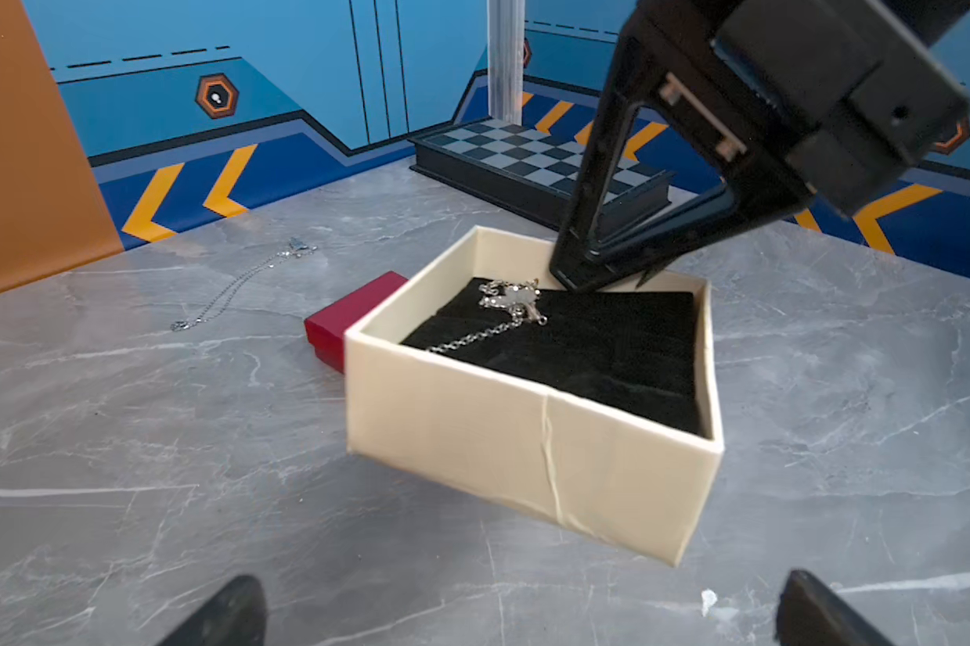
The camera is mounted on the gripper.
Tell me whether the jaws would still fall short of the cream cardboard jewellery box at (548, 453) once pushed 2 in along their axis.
Nope.

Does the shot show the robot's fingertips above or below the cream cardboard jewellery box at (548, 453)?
Below.

